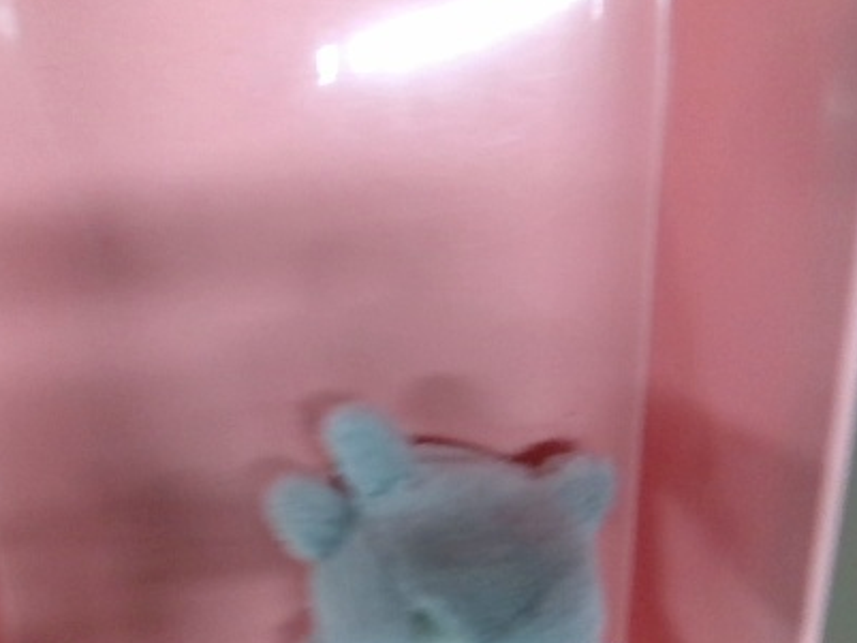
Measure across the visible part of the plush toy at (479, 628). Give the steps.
Actual size ≈ 7.7 cm
Edge pixels: (316, 621), (595, 634)
Size in pixels = √((595 − 316)² + (634 − 621)²) = 279 px
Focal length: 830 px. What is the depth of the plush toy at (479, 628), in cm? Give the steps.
Depth = focal length × actual size ÷ size in pixels = 830 × 7.7 ÷ 279 = 22.9 cm
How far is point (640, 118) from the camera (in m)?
0.236
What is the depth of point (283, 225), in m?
0.245
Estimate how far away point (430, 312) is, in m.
0.254
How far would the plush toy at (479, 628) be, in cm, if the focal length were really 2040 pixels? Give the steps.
Depth = focal length × actual size ÷ size in pixels = 2040 × 7.7 ÷ 279 = 56.3 cm
